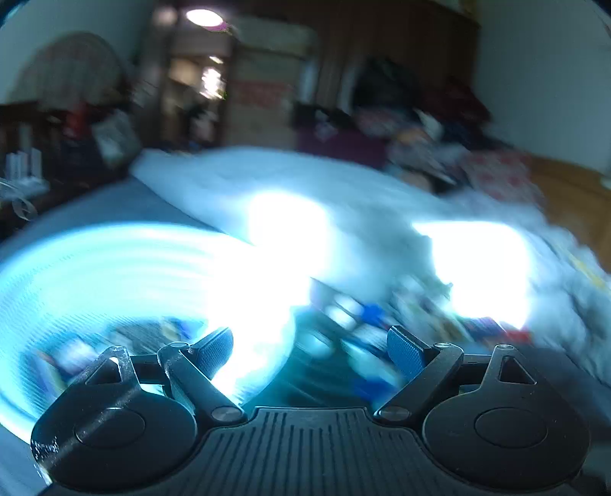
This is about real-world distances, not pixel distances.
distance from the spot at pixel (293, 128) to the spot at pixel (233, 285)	146.3 cm
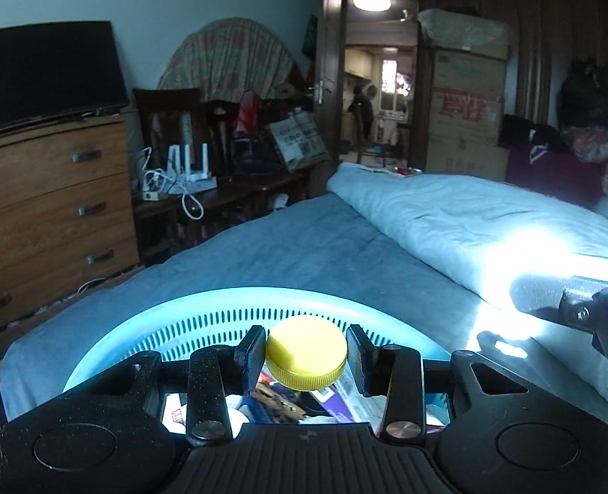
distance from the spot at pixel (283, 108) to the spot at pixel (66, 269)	166.7 cm
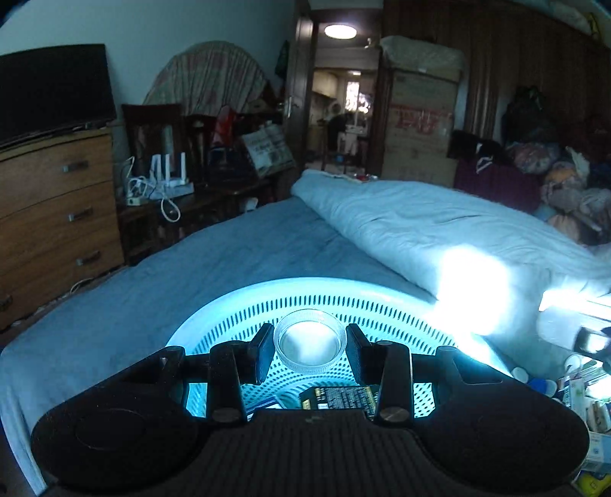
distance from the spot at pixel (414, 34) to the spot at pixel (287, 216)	179.8 cm
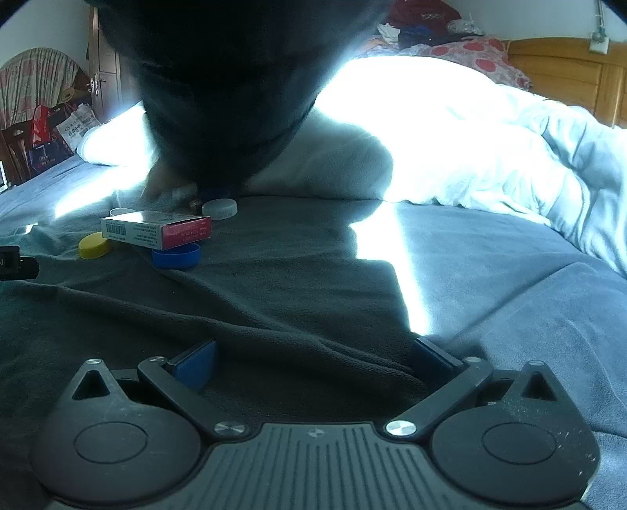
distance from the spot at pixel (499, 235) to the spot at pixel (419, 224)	10.3 cm
